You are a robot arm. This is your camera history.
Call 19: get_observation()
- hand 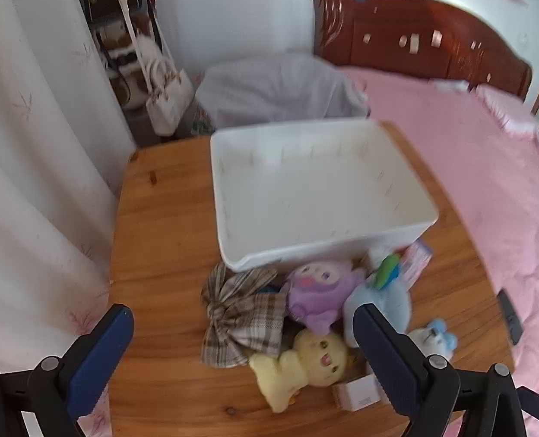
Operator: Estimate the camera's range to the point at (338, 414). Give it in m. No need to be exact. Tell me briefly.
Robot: It's about 0.24 meters away.
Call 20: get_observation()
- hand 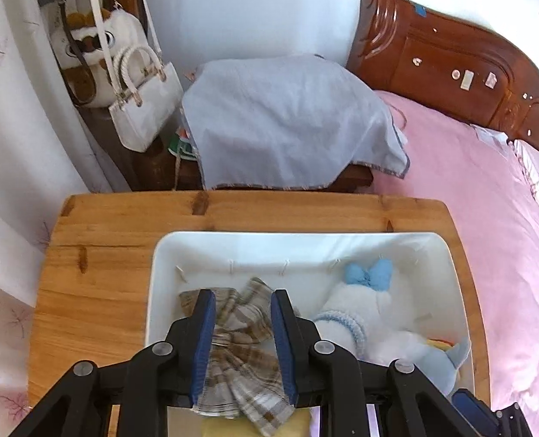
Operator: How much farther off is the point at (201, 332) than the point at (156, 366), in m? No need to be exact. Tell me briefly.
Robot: 0.02 meters behind.
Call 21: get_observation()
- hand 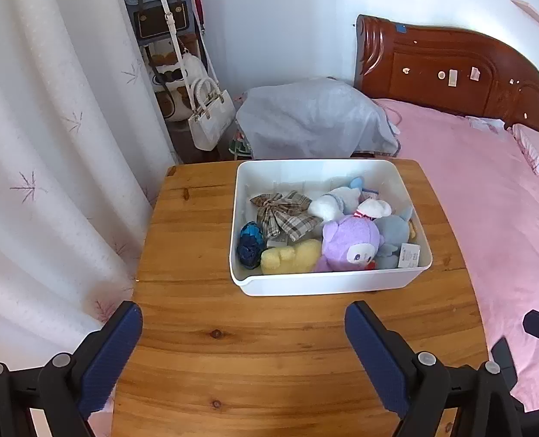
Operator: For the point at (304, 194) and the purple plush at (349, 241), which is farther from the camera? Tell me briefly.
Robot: The point at (304, 194) is further.
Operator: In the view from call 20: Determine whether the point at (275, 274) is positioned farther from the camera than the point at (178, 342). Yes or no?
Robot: yes
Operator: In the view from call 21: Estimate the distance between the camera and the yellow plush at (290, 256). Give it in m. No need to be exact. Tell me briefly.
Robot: About 0.40 meters from the camera.
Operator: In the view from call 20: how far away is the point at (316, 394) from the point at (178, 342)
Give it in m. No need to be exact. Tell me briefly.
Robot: Around 0.05 meters.
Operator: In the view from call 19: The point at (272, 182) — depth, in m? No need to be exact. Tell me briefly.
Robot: 0.43 meters from the camera.
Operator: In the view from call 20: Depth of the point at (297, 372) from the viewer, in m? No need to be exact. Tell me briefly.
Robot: Looks like 0.07 meters.
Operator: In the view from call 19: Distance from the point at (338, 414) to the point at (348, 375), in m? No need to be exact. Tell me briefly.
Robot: I'd say 0.05 meters.
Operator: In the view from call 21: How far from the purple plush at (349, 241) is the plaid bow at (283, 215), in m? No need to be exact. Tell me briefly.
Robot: I'd say 0.12 meters.
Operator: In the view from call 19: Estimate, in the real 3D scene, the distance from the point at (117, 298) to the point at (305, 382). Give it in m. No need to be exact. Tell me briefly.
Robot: approx 0.24 meters
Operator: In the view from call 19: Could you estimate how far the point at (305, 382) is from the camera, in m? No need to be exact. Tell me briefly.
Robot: Roughly 0.25 meters.
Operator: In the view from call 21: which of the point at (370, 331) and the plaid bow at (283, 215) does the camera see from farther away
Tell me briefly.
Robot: It would be the plaid bow at (283, 215).
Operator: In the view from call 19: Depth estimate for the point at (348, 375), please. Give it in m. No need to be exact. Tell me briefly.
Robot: 0.27 meters from the camera.
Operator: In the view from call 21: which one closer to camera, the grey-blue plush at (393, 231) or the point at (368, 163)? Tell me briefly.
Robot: The grey-blue plush at (393, 231) sits closer.
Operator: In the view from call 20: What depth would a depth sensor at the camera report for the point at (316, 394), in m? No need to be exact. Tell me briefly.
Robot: Maybe 0.06 meters.
